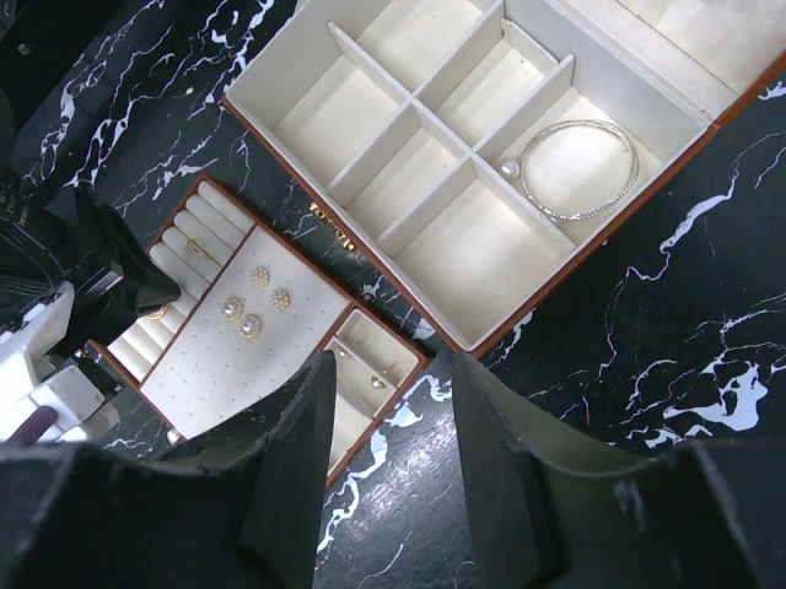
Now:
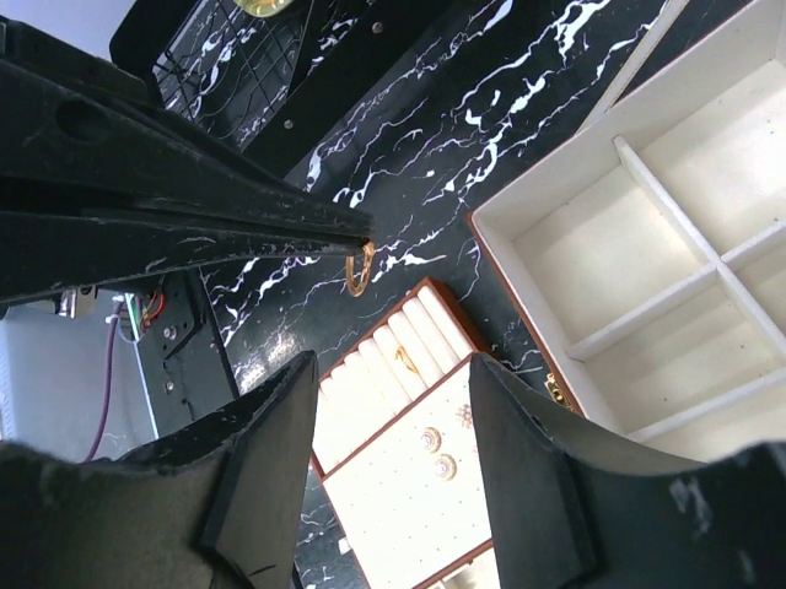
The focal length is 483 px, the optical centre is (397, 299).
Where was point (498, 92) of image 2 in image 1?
[236, 12]
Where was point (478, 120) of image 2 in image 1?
[223, 38]
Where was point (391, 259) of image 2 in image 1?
[167, 174]
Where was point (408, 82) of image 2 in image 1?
[151, 13]
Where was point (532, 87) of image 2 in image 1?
[264, 5]
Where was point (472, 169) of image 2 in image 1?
[226, 81]
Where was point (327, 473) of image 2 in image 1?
[142, 379]
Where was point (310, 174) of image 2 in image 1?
[63, 114]
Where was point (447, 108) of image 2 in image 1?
[194, 31]
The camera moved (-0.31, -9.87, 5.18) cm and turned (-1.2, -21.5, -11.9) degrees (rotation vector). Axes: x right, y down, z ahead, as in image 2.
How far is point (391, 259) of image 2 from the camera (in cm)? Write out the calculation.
Same point in image 1: (167, 174)
Lens distortion: small
Without the rotation = (167, 174) rotated by (1.2, 21.5, 11.9) degrees = (390, 151)
Disparity in y = 151 - 259 = -108 px
Pixels from centre = 151 - 299 = -148 px
Depth = (focal length * move down - pixels from centre * move ahead) / disparity = (483 * (-9.87) - (-148) * 5.18) / (-108) = (-4767.21 - (-766.64)) / (-108) = -4000.57 / (-108) = 37.0 cm
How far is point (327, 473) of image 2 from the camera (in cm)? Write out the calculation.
Same point in image 1: (142, 379)
Lens distortion: small
Without the rotation = (142, 379) rotated by (1.2, 21.5, 11.9) degrees = (334, 330)
Disparity in y = 330 - 473 = -143 px
Pixels from centre = 330 - 299 = 31 px
Depth = (focal length * move down - pixels from centre * move ahead) / disparity = (483 * (-9.87) - 31 * 5.18) / (-143) = (-4767.21 - 160.58) / (-143) = -4927.79 / (-143) = 34.5 cm
